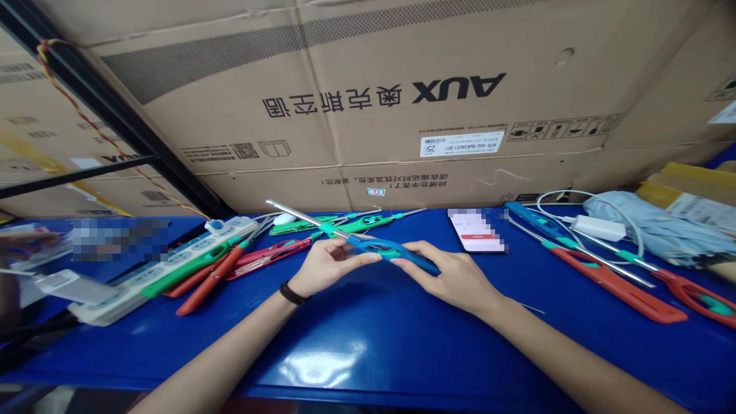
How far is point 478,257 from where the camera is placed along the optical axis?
0.33m

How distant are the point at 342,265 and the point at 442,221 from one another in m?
0.29

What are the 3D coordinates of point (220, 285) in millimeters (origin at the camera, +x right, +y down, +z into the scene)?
(-264, 178, 318)

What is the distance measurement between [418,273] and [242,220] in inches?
17.81

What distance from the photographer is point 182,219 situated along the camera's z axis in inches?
22.82

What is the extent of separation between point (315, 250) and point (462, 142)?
1.158ft

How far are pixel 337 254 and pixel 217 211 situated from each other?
473 mm

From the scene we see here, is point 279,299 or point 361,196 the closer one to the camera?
point 279,299

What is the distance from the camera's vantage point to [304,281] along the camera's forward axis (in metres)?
0.22

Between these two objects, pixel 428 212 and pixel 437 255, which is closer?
pixel 437 255

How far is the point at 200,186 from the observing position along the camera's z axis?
48.0cm

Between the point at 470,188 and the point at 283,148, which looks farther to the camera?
the point at 470,188

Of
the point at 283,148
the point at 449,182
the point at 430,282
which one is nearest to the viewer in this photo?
the point at 430,282

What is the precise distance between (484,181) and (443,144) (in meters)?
0.15

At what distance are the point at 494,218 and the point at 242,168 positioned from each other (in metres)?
0.60

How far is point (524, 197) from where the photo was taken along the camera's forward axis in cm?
45.4

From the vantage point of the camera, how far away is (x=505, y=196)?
451mm

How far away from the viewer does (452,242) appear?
36.1cm

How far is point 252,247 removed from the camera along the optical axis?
1.287 feet

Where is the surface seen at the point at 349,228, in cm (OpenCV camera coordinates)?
(-5.5, 6.3, 40.6)

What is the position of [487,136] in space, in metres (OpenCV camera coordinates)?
(0.205, -0.168, 0.334)

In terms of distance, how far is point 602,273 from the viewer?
28.1 centimetres

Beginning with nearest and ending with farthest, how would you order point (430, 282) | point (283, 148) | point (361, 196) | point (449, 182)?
point (430, 282), point (283, 148), point (449, 182), point (361, 196)
